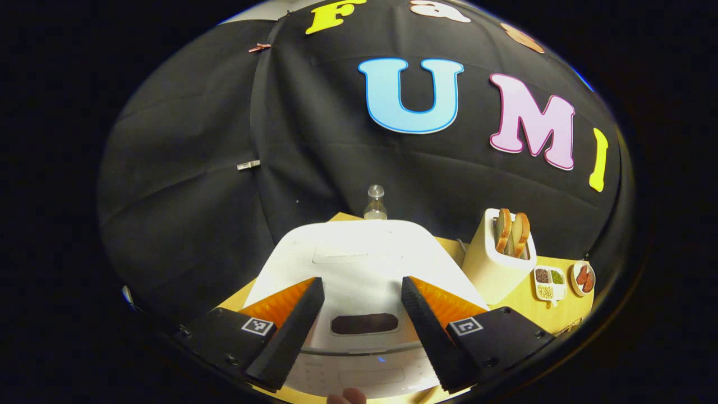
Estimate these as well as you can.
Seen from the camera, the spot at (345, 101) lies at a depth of 50 centimeters.
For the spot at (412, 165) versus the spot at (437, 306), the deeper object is the spot at (412, 165).
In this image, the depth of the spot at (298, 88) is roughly 52 centimeters.
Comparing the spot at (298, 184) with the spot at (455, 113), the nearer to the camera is the spot at (455, 113).
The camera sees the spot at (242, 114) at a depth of 56 centimeters.
